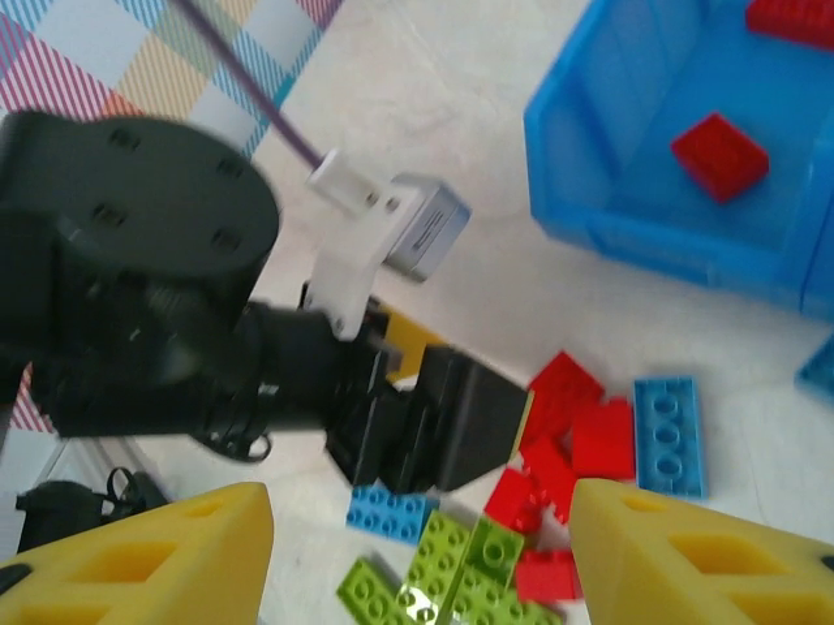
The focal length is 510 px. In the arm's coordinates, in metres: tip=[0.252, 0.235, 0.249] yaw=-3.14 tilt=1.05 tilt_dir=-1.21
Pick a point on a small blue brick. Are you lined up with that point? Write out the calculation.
Small blue brick: pixel (667, 413)
Going straight down, the gripper lands at: (653, 555)
Gap right in the picture ~ 0.025 m
Gap up in the picture ~ 0.069 m
Picture right, in the arm's axes = (cos(yaw), sin(yaw)) = (cos(-3.14), sin(-3.14)) = (-1.000, -0.002)
Picture up, in the arm's axes = (-sin(yaw), cos(yaw)) = (0.002, -1.000)
Move = gap right * picture right + gap up * picture up = 0.025 * (-1.000, -0.002) + 0.069 * (0.002, -1.000) = (-0.025, -0.069) m
Target = tip + move = (0.252, 0.235) + (-0.025, -0.069) = (0.227, 0.166) m
Distance to move = sqrt((-0.025)**2 + (-0.069)**2) = 0.073 m
Lined up (within 0.02 m)? 0.073 >= 0.02, so no
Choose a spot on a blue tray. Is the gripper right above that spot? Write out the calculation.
Blue tray: pixel (644, 68)
Going straight down, the gripper lands at: (653, 555)
Gap right in the picture ~ 0.064 m
Gap up in the picture ~ 0.291 m
Picture right, in the arm's axes = (cos(yaw), sin(yaw)) = (cos(-3.14), sin(-3.14)) = (-1.000, -0.002)
Picture up, in the arm's axes = (-sin(yaw), cos(yaw)) = (0.002, -1.000)
Move = gap right * picture right + gap up * picture up = 0.064 * (-1.000, -0.002) + 0.291 * (0.002, -1.000) = (-0.063, -0.291) m
Target = tip + move = (0.252, 0.235) + (-0.063, -0.291) = (0.189, -0.056) m
Distance to move = sqrt((-0.063)**2 + (-0.291)**2) = 0.298 m
Lined up (within 0.02 m)? 0.298 >= 0.02, so no
